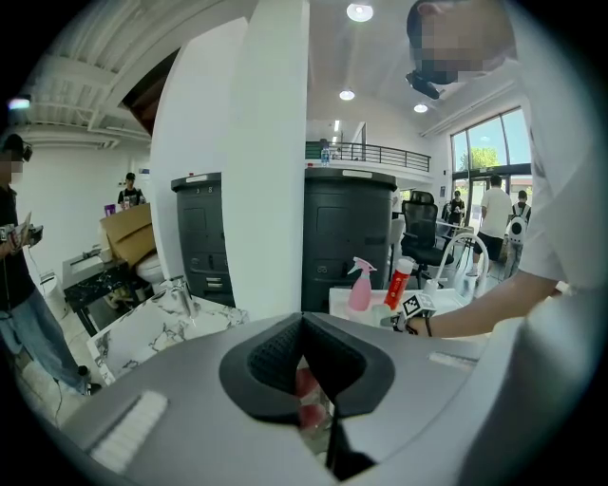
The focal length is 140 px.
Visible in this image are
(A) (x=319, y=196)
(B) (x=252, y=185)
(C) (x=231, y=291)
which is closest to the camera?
(B) (x=252, y=185)

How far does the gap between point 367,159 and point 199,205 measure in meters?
6.085

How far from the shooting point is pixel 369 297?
0.508 metres

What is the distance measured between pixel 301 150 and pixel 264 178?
238mm

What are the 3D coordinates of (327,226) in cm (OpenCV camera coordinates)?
(10.9, -7.5, 65.1)

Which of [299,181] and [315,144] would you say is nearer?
[299,181]

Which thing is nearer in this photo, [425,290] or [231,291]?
[425,290]

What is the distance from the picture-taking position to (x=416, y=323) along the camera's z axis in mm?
333

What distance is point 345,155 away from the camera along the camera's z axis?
5.028m

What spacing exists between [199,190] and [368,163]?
5922mm

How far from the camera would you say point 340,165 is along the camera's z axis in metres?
4.960

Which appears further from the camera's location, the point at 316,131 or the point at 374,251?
the point at 316,131

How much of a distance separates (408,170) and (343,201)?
6269mm

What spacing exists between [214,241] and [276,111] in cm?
66.5

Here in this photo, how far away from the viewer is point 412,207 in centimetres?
150.2

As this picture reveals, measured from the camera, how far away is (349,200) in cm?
61.3

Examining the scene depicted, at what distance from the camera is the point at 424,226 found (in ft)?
4.762

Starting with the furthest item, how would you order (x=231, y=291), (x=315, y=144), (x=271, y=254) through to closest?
(x=315, y=144) > (x=231, y=291) > (x=271, y=254)

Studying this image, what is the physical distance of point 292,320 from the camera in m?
0.093

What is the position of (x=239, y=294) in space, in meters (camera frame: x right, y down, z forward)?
(-0.217, 0.178, 0.450)

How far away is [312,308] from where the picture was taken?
2.553ft

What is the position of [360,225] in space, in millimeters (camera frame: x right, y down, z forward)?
(268, -82, 646)

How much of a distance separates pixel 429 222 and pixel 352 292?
66.91 inches
